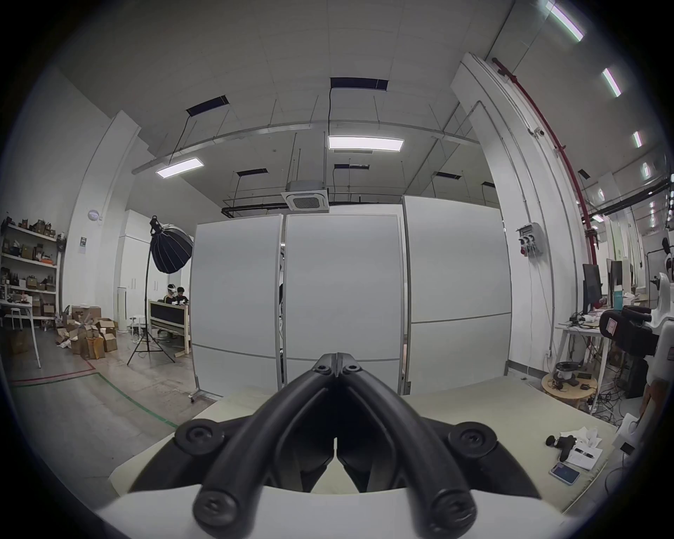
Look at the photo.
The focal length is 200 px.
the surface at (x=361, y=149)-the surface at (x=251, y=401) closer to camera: The surface at (x=251, y=401).
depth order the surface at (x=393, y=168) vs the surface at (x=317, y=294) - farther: The surface at (x=393, y=168).
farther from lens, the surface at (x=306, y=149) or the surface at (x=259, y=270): The surface at (x=306, y=149).
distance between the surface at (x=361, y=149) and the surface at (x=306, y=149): 5.7 feet.
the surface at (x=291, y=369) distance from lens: 5.0 feet.
